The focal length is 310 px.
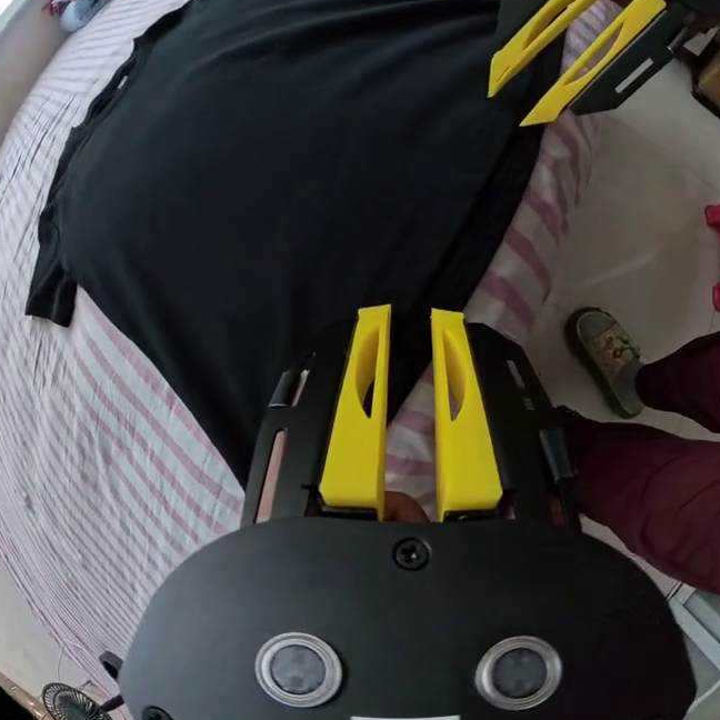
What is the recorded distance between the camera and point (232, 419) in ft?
0.92

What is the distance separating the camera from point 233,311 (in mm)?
274

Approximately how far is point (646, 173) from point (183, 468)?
151.0 centimetres

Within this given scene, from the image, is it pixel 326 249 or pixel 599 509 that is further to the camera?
pixel 599 509

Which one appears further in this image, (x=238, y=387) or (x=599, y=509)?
(x=599, y=509)

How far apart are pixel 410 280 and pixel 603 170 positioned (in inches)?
44.47

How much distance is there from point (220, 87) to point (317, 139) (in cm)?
19.7

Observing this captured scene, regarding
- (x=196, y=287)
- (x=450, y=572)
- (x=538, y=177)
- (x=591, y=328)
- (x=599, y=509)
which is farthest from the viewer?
(x=591, y=328)

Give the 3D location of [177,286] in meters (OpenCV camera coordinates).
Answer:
(-0.193, -0.070, 0.293)

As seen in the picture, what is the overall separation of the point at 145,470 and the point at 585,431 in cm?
69.6

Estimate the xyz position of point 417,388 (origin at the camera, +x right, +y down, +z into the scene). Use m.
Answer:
(0.044, 0.022, 0.240)

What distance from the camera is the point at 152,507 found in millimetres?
331

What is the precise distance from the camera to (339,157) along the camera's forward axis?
0.790ft

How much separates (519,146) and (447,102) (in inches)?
3.06

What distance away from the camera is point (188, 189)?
0.29 meters

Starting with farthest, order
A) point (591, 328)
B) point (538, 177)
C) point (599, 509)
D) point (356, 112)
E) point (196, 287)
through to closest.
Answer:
point (591, 328)
point (599, 509)
point (196, 287)
point (356, 112)
point (538, 177)

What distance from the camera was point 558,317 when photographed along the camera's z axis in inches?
32.18

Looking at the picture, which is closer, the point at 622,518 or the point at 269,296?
the point at 269,296

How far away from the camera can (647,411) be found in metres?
0.71

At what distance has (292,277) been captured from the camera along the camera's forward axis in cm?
25.6

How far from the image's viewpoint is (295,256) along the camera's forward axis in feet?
0.84

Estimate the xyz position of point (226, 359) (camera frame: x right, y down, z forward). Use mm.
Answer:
(-124, 2, 279)

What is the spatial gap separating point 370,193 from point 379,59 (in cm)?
17.0
